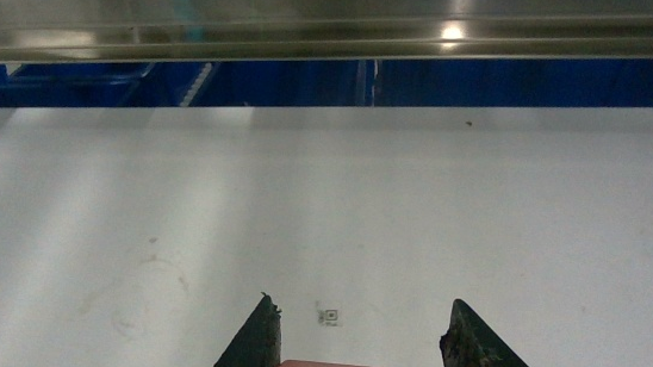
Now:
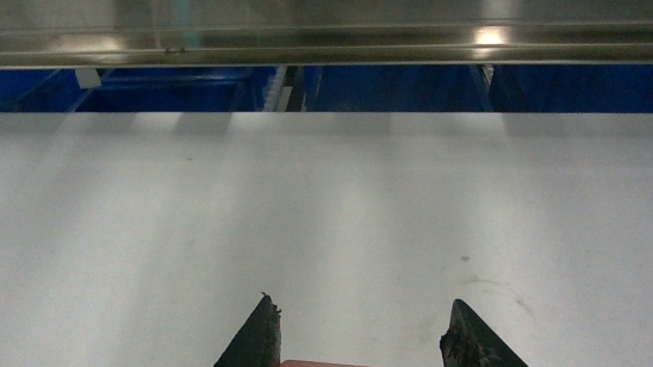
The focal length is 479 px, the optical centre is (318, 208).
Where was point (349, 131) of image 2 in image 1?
[114, 125]
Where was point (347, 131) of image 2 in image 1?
[112, 125]
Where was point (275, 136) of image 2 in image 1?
[47, 129]
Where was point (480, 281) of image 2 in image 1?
[157, 262]
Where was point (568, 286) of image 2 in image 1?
[232, 267]
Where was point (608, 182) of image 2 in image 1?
[319, 173]
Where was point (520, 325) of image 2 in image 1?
[170, 301]
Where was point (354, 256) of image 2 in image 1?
[60, 238]
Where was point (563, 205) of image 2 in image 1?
[267, 194]
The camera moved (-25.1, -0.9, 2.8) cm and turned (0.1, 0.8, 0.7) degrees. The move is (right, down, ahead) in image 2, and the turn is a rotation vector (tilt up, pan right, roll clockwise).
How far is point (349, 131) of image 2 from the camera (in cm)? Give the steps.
In image 1: (114, 125)
Lens distortion: small
Corrected for the turn = (114, 125) rotated by (-0.1, -0.8, -0.7) degrees = (105, 128)
Disparity in x = 105 - 349 = -244 px
Pixels from centre = 105 - 318 = -213 px
Depth = (focal length * move right - pixels from centre * move ahead) / disparity = (479 * (-25.1) - (-213) * 2.8) / (-244) = (-12022.9 - (-596.4)) / (-244) = -11426.5 / (-244) = 46.8 cm
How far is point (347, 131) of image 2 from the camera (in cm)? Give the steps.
In image 1: (112, 125)
Lens distortion: small
Corrected for the turn = (112, 125) rotated by (-0.1, -0.8, -0.7) degrees = (103, 128)
Disparity in x = 103 - 347 = -244 px
Pixels from centre = 103 - 318 = -215 px
Depth = (focal length * move right - pixels from centre * move ahead) / disparity = (479 * (-25.1) - (-215) * 2.8) / (-244) = (-12022.9 - (-602)) / (-244) = -11420.9 / (-244) = 46.8 cm
